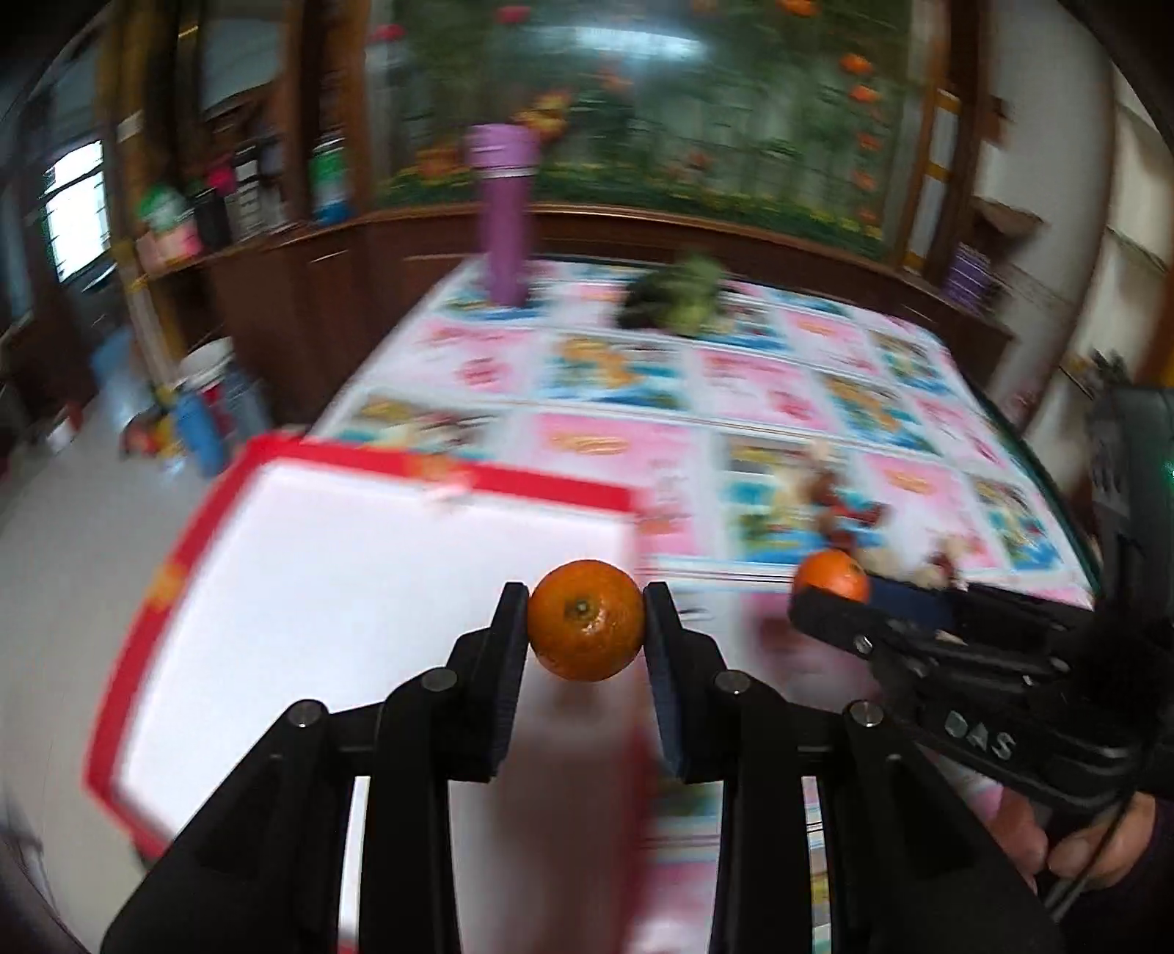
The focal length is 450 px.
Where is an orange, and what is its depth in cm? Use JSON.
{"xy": [585, 630], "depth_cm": 10.0}
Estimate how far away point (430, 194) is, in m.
1.077
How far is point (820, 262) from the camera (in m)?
1.104
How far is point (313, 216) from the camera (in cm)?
104.6
